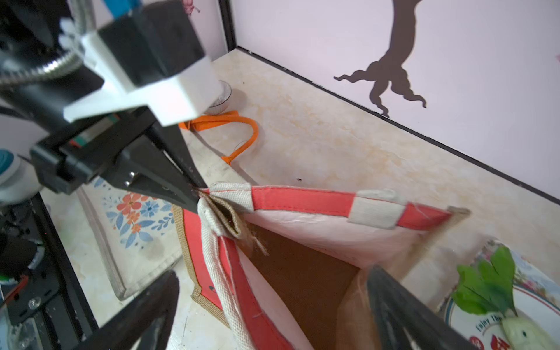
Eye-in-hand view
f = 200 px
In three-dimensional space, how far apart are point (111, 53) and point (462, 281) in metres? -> 0.46 m
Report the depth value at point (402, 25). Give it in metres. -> 0.44 m
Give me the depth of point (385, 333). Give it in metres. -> 0.08 m
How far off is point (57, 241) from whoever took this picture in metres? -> 0.39 m
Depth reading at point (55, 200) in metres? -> 0.44 m
